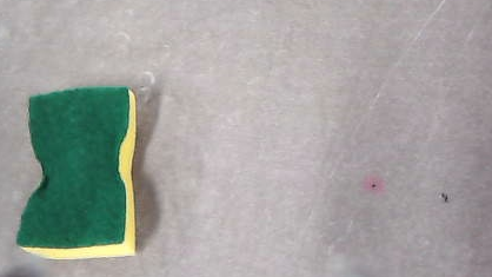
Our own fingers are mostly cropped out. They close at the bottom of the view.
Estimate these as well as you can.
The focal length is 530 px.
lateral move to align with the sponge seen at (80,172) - 6.4cm left
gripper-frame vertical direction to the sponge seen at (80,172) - down
